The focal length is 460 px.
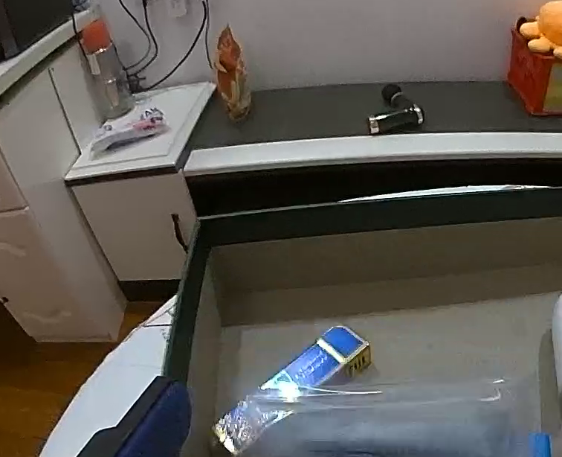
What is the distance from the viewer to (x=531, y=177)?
879 millimetres

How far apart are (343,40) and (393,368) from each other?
1068mm

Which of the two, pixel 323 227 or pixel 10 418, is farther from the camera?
pixel 10 418

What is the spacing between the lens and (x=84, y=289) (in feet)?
3.486

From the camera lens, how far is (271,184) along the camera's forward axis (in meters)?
0.970

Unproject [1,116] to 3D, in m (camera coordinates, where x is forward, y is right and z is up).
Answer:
(0.775, -0.569, 0.221)

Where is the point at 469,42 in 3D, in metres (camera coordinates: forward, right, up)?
(1.070, 0.477, 0.501)

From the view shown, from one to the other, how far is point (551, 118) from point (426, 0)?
1.424 ft

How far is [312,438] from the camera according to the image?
12.8 centimetres

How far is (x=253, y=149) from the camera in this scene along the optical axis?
982mm

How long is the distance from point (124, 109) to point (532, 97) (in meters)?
1.038

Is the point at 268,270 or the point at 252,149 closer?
the point at 268,270

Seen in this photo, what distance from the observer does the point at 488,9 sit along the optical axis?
3.286 feet

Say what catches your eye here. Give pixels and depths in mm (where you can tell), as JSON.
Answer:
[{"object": "dark-rimmed tray", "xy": [431, 216], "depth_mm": 218}, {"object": "clear dental flosser box", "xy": [386, 439]}, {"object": "low black-topped cabinet", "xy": [431, 123], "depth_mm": 964}]

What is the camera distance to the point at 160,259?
1.148 meters

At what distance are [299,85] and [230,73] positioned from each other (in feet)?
0.830

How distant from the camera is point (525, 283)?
226 millimetres

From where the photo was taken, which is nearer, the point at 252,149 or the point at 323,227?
the point at 323,227
